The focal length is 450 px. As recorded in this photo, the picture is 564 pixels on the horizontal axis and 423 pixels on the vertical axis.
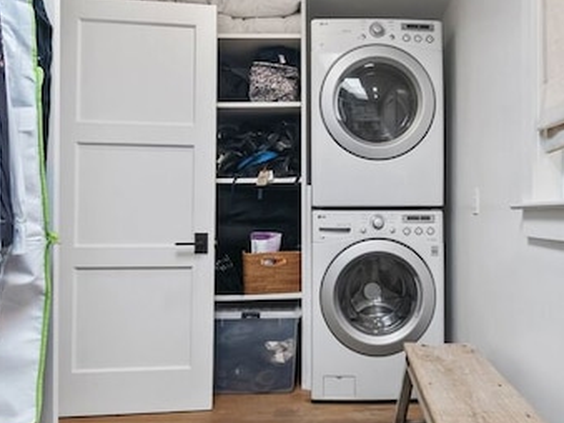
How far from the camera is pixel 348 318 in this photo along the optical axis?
2.33 m

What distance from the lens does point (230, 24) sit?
8.49 ft

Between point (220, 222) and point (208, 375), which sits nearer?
point (208, 375)

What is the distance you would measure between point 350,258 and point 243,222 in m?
0.86

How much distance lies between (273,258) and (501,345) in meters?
1.29

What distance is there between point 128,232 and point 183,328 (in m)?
0.54

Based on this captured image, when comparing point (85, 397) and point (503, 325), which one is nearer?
point (503, 325)

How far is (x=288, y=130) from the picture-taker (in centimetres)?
269

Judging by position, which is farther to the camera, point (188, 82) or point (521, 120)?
point (188, 82)

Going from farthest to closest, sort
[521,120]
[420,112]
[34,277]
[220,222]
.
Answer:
[220,222] > [420,112] > [521,120] > [34,277]

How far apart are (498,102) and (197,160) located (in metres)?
1.45

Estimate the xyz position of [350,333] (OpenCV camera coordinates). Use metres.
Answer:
(0.37, 0.63, 2.28)

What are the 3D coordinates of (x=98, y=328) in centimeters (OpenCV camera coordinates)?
(-84, 56, 236)

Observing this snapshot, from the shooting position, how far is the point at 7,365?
117 centimetres

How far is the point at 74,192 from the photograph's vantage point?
235 centimetres

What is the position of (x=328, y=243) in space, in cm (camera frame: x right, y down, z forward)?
(26, 17, 233)

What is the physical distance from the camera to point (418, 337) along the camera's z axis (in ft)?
7.36

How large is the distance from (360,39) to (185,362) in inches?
73.3

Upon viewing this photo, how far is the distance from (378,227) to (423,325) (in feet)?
1.85

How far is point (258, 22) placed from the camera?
2.58 m

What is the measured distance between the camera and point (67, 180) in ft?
7.72

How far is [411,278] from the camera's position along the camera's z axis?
91.2 inches

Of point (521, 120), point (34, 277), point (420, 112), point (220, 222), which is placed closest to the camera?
point (34, 277)
